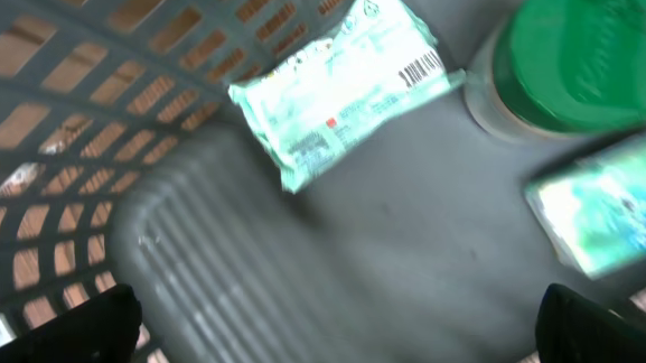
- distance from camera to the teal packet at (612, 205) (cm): 18.8
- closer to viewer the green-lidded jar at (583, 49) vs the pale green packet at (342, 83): green-lidded jar
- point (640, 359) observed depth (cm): 6.2
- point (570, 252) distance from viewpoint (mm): 197
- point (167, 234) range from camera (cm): 26.1
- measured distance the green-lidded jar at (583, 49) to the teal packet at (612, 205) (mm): 94
